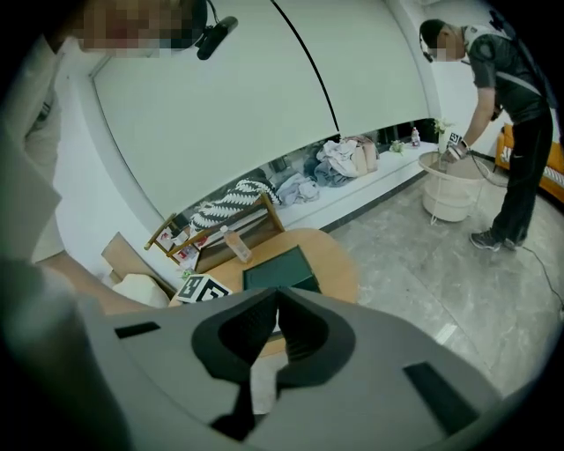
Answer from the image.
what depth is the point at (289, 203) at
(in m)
1.075
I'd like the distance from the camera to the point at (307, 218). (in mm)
1085
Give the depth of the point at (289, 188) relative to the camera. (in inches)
44.8
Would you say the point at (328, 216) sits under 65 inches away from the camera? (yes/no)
Yes
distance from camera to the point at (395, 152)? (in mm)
1123
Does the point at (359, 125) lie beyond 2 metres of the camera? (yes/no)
No
